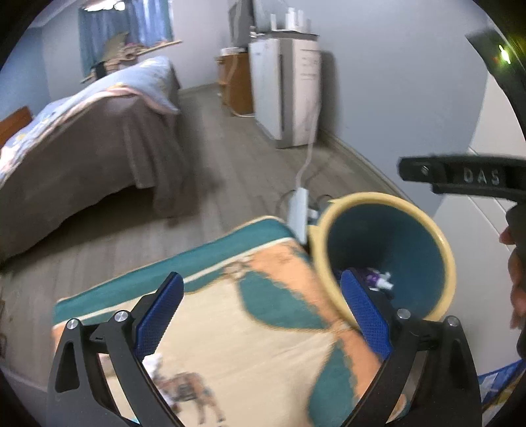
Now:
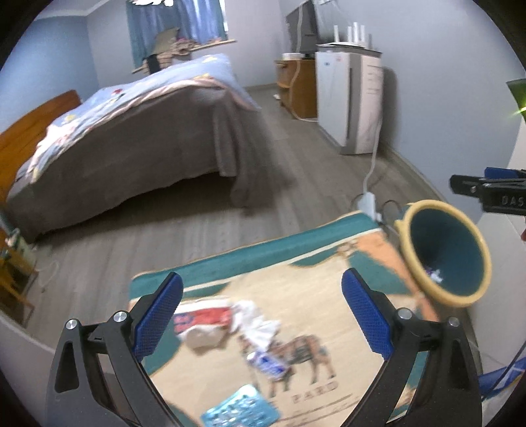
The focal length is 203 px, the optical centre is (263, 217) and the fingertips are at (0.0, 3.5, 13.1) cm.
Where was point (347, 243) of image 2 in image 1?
[238, 262]
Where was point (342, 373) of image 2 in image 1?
[233, 417]
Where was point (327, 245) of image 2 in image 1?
[212, 265]
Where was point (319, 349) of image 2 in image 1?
[203, 389]
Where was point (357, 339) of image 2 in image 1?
[248, 381]
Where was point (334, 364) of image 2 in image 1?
[222, 407]
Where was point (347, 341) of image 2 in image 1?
[235, 383]
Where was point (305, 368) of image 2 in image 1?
[190, 407]
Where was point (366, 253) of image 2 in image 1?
[263, 273]
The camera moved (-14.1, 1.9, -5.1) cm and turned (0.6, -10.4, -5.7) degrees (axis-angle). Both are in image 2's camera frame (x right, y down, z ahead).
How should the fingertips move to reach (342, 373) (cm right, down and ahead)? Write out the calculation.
Match in image 1: (233, 417)
Lens distortion: too large to triangulate
Depth by eye ≈ 20.2 cm
Right of the camera ≈ 10.9 cm
Down from the camera ≈ 21.6 cm
From the fingertips = (right, down, depth) − fingertips = (10.9, 21.6, 20.2) − (0.0, 3.5, 13.1) = (10.9, 18.1, 7.1) cm
If I closed now, would that point be between the fingertips? no
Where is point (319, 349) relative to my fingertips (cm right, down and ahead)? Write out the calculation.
Match in image 1: (203, 389)
Lens distortion: too large to triangulate
Depth by eye ≈ 23.5 cm
Right of the camera ≈ 7.8 cm
Down from the camera ≈ 18.8 cm
From the fingertips = (right, down, depth) − fingertips = (7.8, 18.8, 23.5) − (0.0, 3.5, 13.1) = (7.8, 15.3, 10.4) cm
If I closed now, would that point be between the fingertips? no
